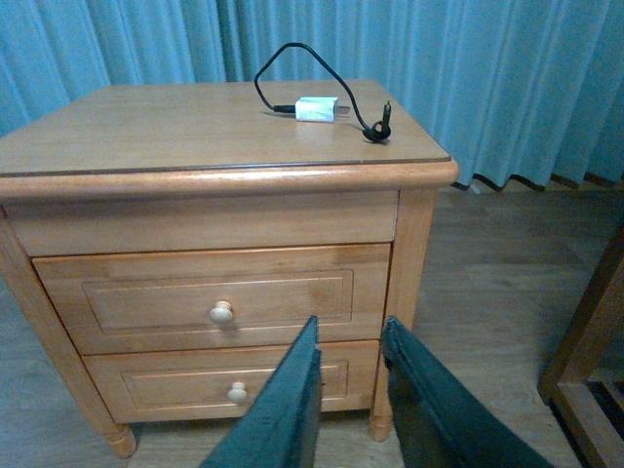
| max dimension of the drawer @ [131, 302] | 380 millimeters. |
